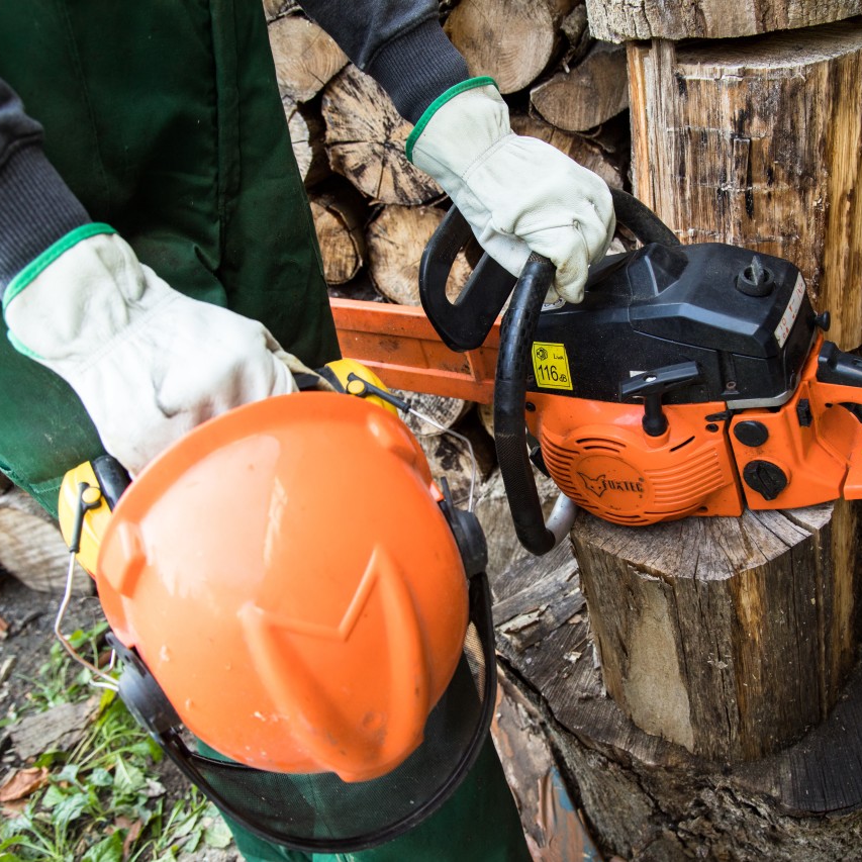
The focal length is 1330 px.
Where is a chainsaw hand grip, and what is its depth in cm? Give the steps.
Pixel: (514, 402)
Opposite edges: (522, 543), (530, 255)
Apparent size = √((530 - 522)² + (543 - 255)²) = 288 px
Real size ≈ 20.7 cm
Distance from the camera = focal length · real size / apparent size = 1330 · 20.7 / 288 = 95.6 cm
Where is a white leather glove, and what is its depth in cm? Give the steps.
Pixel: (137, 345)
Opposite edges: (14, 280), (293, 391)
Apparent size = √((293 - 14)² + (391 - 280)²) = 300 px
Real size ≈ 18.2 cm
Distance from the camera = focal length · real size / apparent size = 1330 · 18.2 / 300 = 80.7 cm
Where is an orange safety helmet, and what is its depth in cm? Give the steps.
Pixel: (305, 617)
Opposite edges: (227, 415), (386, 839)
Apparent size = √((386 - 227)² + (839 - 415)²) = 453 px
Real size ≈ 26.4 cm
Distance from the camera = focal length · real size / apparent size = 1330 · 26.4 / 453 = 77.5 cm
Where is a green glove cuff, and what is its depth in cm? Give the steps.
Pixel: (52, 258)
Opposite edges: (3, 295), (99, 221)
Apparent size = √((99 - 3)² + (295 - 221)²) = 121 px
Real size ≈ 7.1 cm
Distance from the camera = focal length · real size / apparent size = 1330 · 7.1 / 121 = 78.0 cm
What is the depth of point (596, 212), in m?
1.011
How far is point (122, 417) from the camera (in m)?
0.797
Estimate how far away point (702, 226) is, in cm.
121.8
